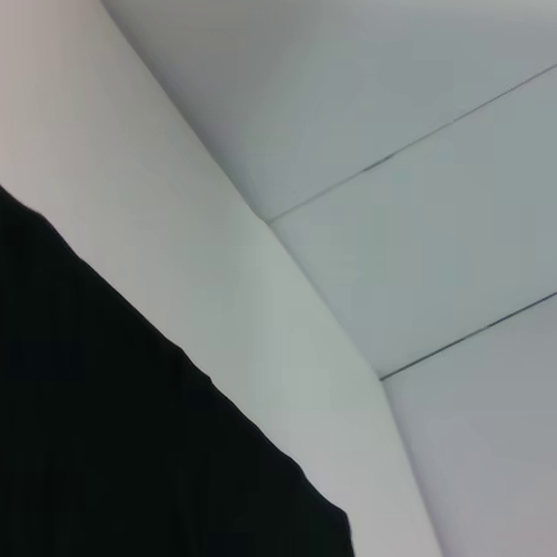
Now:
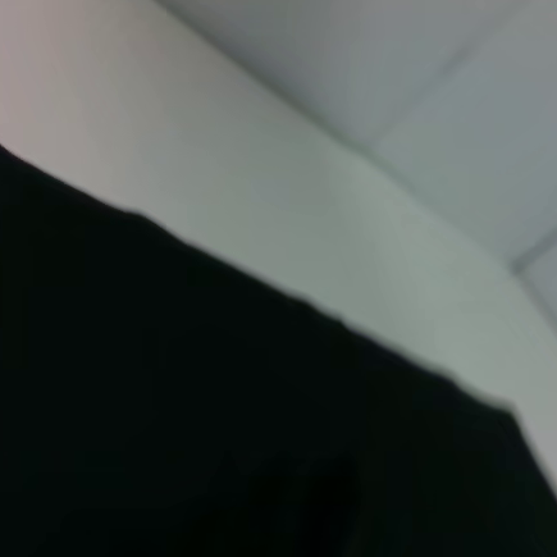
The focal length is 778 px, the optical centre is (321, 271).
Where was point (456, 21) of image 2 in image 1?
[386, 133]
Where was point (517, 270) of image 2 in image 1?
[381, 380]
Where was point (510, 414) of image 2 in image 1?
[342, 518]
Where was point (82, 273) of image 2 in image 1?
out of view
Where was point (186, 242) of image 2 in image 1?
[79, 259]
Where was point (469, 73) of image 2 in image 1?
[386, 184]
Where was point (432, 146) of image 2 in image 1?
[335, 240]
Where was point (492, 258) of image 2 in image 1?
[363, 360]
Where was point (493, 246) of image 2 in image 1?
[367, 349]
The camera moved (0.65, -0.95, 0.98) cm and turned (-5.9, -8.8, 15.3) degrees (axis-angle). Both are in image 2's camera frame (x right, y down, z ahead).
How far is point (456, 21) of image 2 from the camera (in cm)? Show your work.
In image 1: (386, 133)
Lens distortion: small
Without the rotation = (386, 133) rotated by (5.9, 8.8, -15.3) degrees = (459, 16)
Disparity in y = 16 - 21 = -5 px, too small to triangulate
Estimated depth ≈ 91.8 cm
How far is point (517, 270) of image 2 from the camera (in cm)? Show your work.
In image 1: (381, 380)
Lens distortion: small
Without the rotation = (381, 380) rotated by (5.9, 8.8, -15.3) degrees = (518, 266)
Disparity in y = 266 - 270 = -4 px, too small to triangulate
Estimated depth ≈ 120.3 cm
